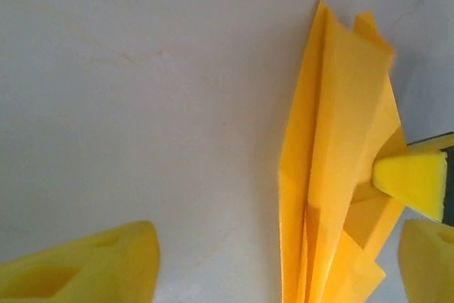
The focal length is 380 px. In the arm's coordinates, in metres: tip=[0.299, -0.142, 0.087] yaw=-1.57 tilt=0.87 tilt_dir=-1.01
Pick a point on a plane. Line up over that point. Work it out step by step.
Plane: pixel (334, 187)
Where the gripper would land: (146, 188)
Offset right in the picture: about 0.082 m
Offset up in the picture: about -0.011 m
Picture right, in the arm's axes = (cos(yaw), sin(yaw)) = (cos(-1.57), sin(-1.57)) = (0.001, -1.000)
Picture up, in the arm's axes = (-sin(yaw), cos(yaw)) = (1.000, 0.001)
Move = offset right * picture right + offset up * picture up = 0.082 * (0.001, -1.000) + (-0.011) * (1.000, 0.001) = (-0.011, -0.082) m
New position = tip + move = (0.299, -0.142) + (-0.011, -0.082) = (0.288, -0.224) m
Length of the move = sqrt((-0.011)^2 + (-0.082)^2) = 0.083 m
Lined up already (within 0.02 m)? 0.083 >= 0.02, so no
